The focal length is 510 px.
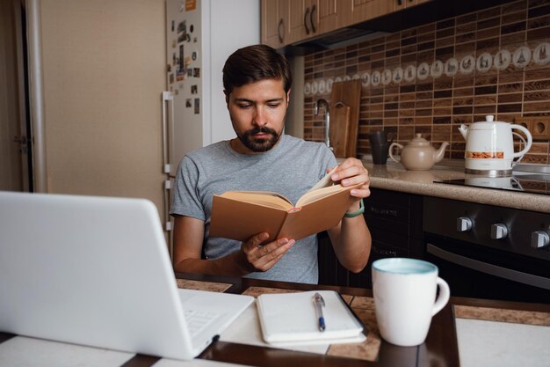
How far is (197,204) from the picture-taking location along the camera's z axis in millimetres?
1416

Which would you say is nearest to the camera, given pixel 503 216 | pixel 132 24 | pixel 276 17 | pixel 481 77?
pixel 503 216

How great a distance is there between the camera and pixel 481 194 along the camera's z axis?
1523 millimetres

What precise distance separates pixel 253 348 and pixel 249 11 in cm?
280

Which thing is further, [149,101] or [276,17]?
[149,101]

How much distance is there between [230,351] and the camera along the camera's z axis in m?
0.64

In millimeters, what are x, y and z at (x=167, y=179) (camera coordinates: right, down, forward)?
(-786, -26, 3717)

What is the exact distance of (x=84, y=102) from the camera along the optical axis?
3.51 meters

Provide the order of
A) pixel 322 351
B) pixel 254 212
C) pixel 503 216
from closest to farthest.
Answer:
pixel 322 351 → pixel 254 212 → pixel 503 216

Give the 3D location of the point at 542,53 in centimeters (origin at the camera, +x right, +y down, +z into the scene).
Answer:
(101, -49, 192)

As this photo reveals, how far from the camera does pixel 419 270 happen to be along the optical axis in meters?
0.66

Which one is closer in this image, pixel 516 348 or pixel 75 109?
pixel 516 348

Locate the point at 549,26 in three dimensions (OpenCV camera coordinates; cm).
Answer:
(102, -58, 188)

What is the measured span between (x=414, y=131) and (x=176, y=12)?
5.88ft

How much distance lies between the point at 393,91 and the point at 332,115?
1.53ft

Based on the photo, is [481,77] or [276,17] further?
[276,17]

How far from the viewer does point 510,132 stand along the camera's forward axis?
6.07ft

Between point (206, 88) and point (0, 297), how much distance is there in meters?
2.43

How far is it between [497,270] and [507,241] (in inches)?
3.9

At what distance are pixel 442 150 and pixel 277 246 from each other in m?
1.37

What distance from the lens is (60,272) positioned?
60 centimetres

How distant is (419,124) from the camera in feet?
8.21

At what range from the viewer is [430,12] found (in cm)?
221
